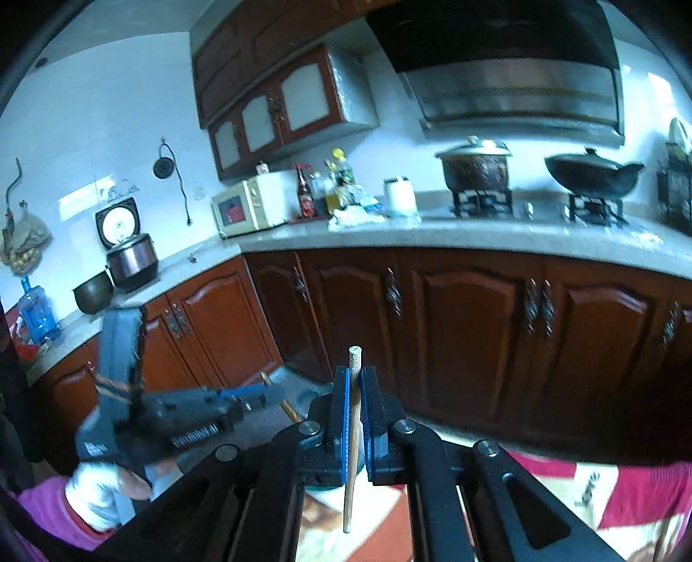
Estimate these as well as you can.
the surface at column 294, row 332 camera depth:
1223 millimetres
distance camera to the surface at column 273, row 190:
1239 millimetres
estimated depth of the surface at column 283, row 295:
1130 millimetres
the surface at column 260, row 273 distance from viewpoint:
1163 millimetres
